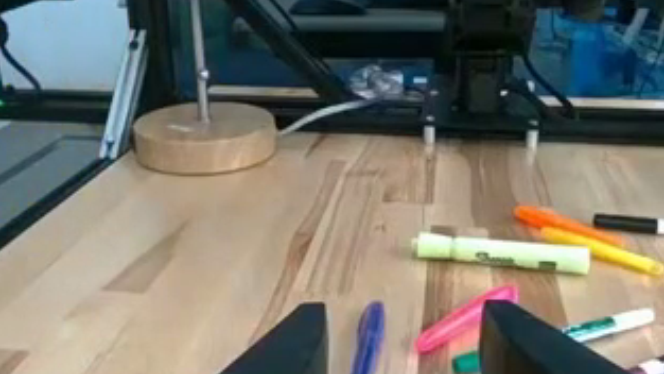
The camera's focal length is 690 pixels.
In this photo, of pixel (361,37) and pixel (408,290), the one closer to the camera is pixel (408,290).
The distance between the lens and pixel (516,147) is 711 mm.
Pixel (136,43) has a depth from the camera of 745 mm.
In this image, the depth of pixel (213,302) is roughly 442 mm.
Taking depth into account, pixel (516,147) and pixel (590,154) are 74 mm apart.
